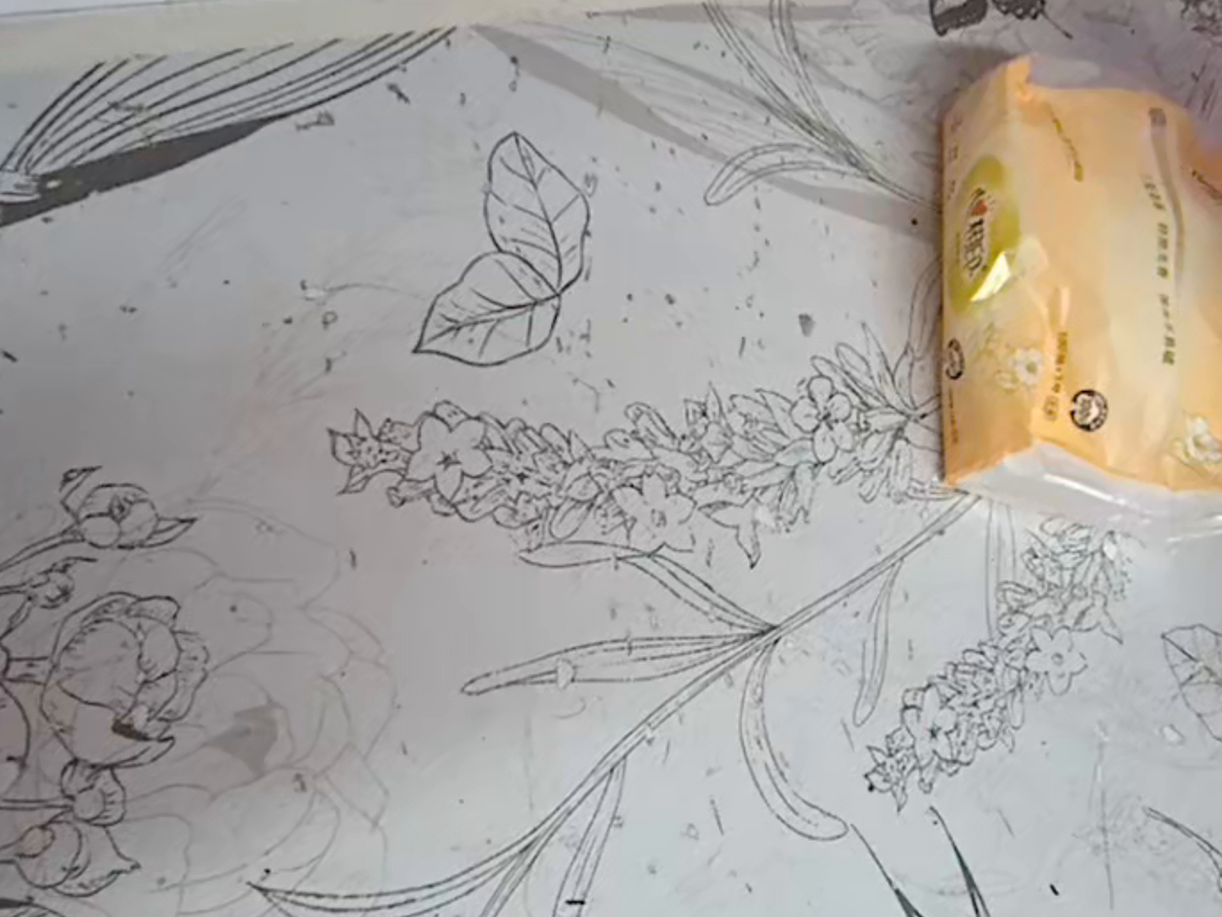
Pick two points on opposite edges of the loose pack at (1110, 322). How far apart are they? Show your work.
True span ≈ 12.8 cm
Edge pixels: (1110, 88), (1110, 521)
Apparent span = 521 − 88 = 433 px
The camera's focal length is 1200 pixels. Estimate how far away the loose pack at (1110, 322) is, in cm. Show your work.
Depth = focal length × true span / apparent span = 1200 × 12.8 / 433 = 35.5 cm
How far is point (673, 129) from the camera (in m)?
0.338
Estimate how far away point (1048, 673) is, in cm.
34.8
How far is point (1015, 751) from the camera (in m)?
0.335
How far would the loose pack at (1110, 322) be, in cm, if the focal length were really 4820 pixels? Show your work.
Depth = focal length × true span / apparent span = 4820 × 12.8 / 433 = 142.5 cm
